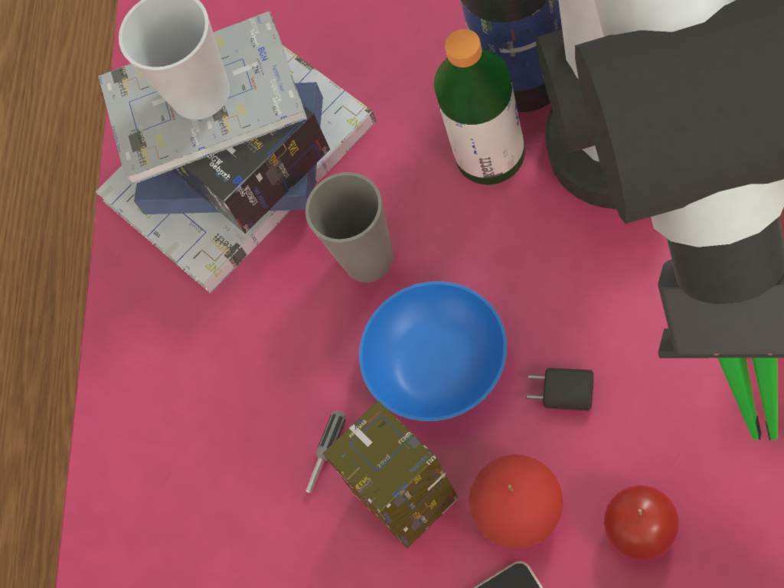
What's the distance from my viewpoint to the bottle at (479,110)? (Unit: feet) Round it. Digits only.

4

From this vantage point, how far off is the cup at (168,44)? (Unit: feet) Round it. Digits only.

4

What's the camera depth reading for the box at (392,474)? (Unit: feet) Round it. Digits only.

4

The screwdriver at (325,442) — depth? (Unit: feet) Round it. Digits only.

4

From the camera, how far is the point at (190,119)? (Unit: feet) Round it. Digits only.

4

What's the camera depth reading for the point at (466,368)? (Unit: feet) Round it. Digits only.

4

